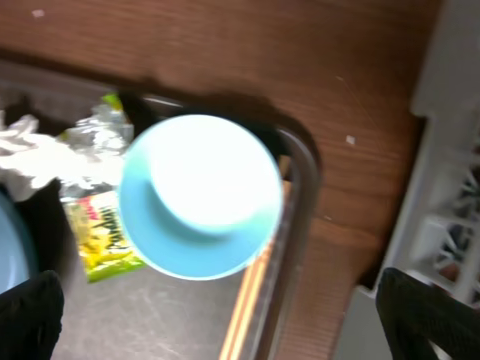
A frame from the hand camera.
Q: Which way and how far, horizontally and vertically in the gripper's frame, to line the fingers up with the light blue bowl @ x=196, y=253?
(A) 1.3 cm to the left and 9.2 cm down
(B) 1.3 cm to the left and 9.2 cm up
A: A
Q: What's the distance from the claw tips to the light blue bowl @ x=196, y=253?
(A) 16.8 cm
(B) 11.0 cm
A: A
